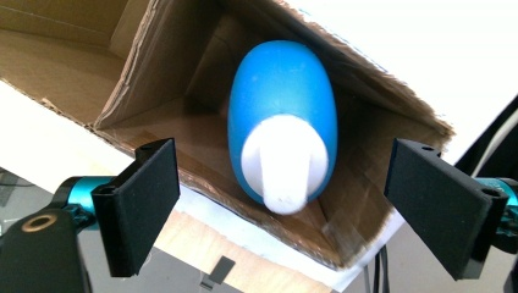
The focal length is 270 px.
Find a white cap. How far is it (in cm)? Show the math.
Location: (281, 122)
Endpoints: (252, 129), (313, 190)
Apparent size = √((313 - 252)² + (190 - 129)²) = 86 px
True size ≈ 3.3 cm
Depth = focal length · true size / apparent size = 270 · 3.3 / 86 = 10.4 cm
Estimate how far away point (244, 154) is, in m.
0.105
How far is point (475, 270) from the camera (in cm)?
6.7
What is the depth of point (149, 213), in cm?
7.9
